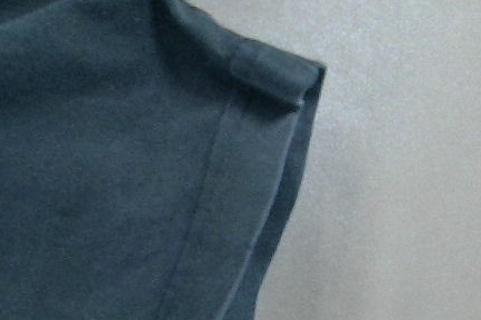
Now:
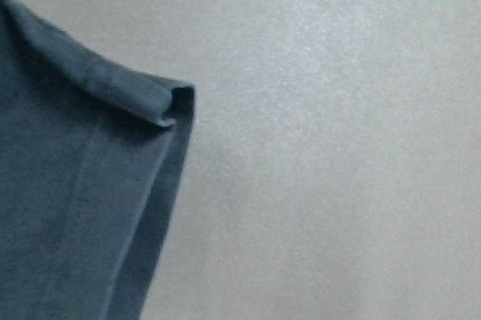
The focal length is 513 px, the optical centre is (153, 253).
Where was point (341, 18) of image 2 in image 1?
[454, 17]
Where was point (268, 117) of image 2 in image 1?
[382, 107]
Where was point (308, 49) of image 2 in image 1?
[422, 44]
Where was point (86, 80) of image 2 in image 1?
[229, 57]
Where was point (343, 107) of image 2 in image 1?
[453, 101]
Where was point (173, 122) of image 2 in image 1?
[302, 103]
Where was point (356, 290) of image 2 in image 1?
[457, 278]
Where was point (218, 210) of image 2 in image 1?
[331, 193]
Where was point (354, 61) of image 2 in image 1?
[465, 59]
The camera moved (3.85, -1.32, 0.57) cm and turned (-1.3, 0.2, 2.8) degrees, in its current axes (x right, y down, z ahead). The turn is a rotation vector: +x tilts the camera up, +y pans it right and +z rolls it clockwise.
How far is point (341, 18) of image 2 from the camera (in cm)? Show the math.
Match in image 1: (454, 17)
Lens distortion: small
Corrected for the turn = (454, 17) rotated by (1.3, -0.2, -2.8) degrees = (443, -11)
Parallax in x = 443 − 341 = 102 px
Pixels from centre = 443 − 153 = 290 px
Depth = (focal length × move right − pixels from centre × move ahead) / parallax = (513 × 3.85 − 290 × 0.57) / 102 = (1975.05 − 165.3) / 102 = 1809.75 / 102 = 17.7 cm
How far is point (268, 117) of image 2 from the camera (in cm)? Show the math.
Match in image 1: (382, 107)
Lens distortion: small
Corrected for the turn = (382, 107) rotated by (1.3, -0.2, -2.8) degrees = (374, 84)
Parallax in x = 374 − 268 = 106 px
Pixels from centre = 374 − 153 = 221 px
Depth = (focal length × move right − pixels from centre × move ahead) / parallax = (513 × 3.85 − 221 × 0.57) / 106 = (1975.05 − 125.97) / 106 = 1849.08 / 106 = 17.4 cm
